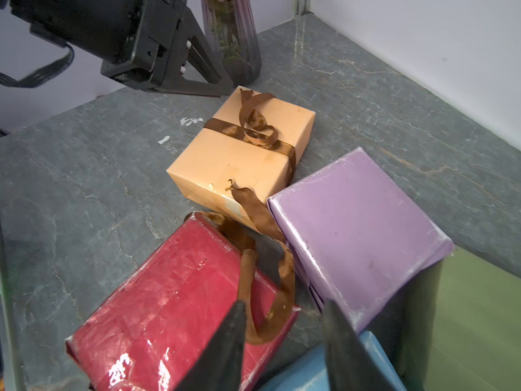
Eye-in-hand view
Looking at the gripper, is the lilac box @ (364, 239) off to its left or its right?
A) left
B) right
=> B
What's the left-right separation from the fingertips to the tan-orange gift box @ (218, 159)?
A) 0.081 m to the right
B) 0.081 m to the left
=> B
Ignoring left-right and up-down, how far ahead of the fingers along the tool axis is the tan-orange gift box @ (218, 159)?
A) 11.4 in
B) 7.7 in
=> B
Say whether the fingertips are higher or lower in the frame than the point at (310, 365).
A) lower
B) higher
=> B
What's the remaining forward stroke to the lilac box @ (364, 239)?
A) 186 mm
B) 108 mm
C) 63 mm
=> B
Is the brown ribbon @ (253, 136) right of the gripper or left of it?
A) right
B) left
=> B
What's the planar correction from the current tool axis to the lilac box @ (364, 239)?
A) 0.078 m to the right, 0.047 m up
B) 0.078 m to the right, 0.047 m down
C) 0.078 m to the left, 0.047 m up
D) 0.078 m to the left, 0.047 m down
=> B
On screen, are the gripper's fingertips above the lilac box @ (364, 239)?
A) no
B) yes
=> A
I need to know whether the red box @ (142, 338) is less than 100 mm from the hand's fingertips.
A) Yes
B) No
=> B
